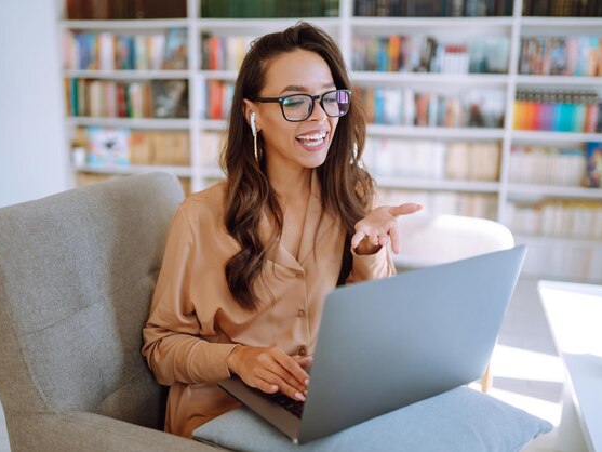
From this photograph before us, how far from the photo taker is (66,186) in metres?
4.61

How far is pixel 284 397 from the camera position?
41.4 inches

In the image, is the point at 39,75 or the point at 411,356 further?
the point at 39,75

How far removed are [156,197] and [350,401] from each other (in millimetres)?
782

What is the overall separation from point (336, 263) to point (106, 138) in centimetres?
354

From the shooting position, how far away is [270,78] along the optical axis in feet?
4.37

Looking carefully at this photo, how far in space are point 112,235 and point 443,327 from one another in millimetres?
716

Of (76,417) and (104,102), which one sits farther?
(104,102)

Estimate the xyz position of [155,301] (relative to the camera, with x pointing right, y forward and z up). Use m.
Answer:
(-0.32, 1.29, -0.16)

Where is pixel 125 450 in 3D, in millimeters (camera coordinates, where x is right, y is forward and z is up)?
(-281, 953, -360)

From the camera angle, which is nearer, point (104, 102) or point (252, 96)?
point (252, 96)

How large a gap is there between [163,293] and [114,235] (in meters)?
0.16

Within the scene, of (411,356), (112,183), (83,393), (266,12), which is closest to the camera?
(411,356)

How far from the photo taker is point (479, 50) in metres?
3.86

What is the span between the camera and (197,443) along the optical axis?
94cm

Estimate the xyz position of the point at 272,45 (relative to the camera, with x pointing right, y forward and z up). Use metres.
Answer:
(-0.06, 1.35, 0.41)

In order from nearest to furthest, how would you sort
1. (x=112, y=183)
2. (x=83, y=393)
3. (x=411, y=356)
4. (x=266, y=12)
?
(x=411, y=356) → (x=83, y=393) → (x=112, y=183) → (x=266, y=12)

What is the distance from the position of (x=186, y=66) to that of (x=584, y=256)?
3.04 metres

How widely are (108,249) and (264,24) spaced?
3154 millimetres

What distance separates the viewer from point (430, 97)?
12.9ft

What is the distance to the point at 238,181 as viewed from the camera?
1.37 metres

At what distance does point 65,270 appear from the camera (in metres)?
1.11

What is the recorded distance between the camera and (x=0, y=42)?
470cm
